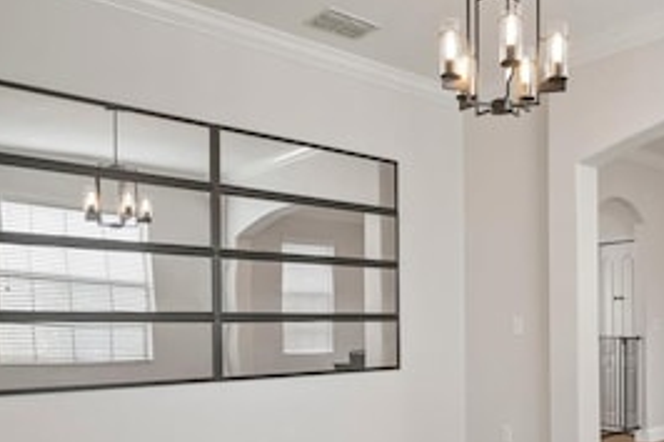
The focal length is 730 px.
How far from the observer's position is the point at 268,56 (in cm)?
483

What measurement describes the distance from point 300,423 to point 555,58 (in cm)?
283

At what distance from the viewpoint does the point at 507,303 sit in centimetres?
521

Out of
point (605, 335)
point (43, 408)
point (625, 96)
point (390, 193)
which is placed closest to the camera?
point (43, 408)

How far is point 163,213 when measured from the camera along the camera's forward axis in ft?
14.0

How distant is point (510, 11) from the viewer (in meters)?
2.79

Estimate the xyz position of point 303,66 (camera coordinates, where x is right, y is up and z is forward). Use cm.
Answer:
(-14, 96, 498)

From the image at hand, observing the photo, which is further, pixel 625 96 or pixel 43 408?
pixel 625 96

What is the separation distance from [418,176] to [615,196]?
294 centimetres

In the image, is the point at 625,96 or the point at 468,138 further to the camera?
the point at 468,138

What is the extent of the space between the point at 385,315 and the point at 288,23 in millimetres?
1956

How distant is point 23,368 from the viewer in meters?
3.76

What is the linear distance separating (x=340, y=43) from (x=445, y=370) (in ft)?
7.85

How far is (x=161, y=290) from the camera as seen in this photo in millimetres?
4195

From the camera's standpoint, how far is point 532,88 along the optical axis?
2860 mm

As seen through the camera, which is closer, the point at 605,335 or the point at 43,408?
the point at 43,408

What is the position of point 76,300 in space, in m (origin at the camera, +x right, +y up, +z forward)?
(-1.25, -0.42, 3.94)

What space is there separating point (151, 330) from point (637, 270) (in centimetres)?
554

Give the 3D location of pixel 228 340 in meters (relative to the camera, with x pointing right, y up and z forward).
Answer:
(-0.58, -0.71, 4.39)

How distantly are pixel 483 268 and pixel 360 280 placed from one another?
40.2 inches

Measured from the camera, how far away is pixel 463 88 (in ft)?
9.51

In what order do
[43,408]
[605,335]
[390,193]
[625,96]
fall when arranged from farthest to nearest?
[605,335]
[390,193]
[625,96]
[43,408]

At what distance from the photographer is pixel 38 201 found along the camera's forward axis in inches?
155
